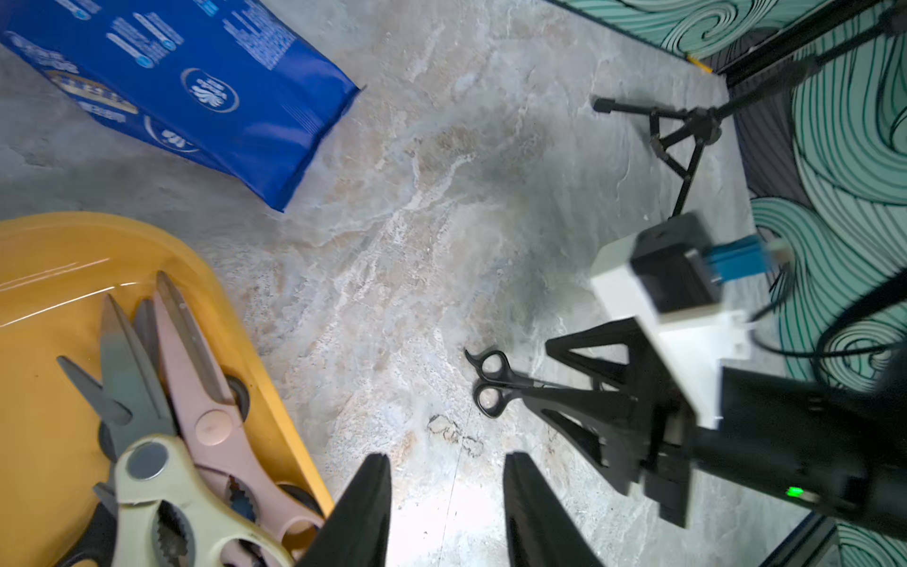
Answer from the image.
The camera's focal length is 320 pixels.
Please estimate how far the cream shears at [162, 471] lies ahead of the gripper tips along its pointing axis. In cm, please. 4
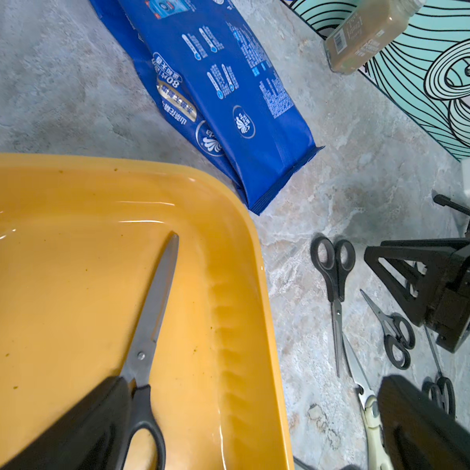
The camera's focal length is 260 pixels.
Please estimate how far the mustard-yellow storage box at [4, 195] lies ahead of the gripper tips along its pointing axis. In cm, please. 6
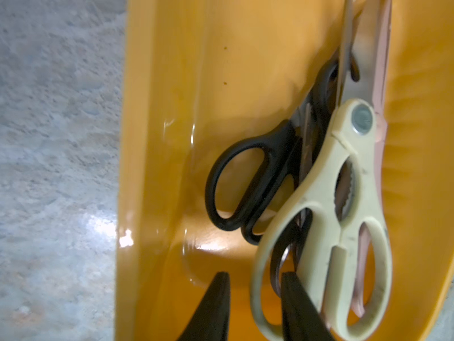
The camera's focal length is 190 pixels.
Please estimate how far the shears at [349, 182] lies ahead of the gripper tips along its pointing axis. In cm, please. 3
